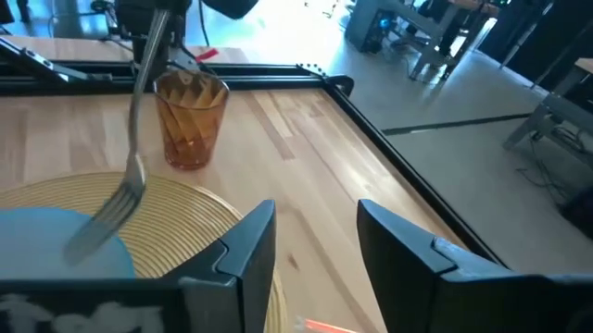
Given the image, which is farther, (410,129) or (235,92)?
(410,129)

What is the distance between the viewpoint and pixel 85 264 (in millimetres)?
260

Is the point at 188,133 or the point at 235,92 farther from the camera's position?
the point at 235,92

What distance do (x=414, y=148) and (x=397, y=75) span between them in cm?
127.9

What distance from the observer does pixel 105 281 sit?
35mm

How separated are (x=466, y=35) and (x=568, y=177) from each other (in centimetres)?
173.7

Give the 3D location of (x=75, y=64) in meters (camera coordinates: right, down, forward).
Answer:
(-0.354, -0.162, 0.481)

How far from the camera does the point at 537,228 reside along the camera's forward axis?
193.1cm

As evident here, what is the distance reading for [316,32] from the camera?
3453 mm

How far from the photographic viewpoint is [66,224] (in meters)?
0.255

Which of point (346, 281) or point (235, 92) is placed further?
point (235, 92)

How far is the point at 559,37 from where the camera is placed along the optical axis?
3.433 metres

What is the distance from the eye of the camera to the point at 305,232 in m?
0.397

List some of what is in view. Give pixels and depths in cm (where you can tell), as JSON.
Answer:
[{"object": "metal fork", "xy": [130, 176]}, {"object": "orange tumbler", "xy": [189, 120], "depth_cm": 35.7}]

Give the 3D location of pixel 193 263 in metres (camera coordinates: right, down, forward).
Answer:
(-0.021, 0.021, 0.063)

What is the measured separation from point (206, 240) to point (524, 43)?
15.525 feet

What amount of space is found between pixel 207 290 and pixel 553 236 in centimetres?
255.8

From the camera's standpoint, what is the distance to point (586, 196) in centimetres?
201.4
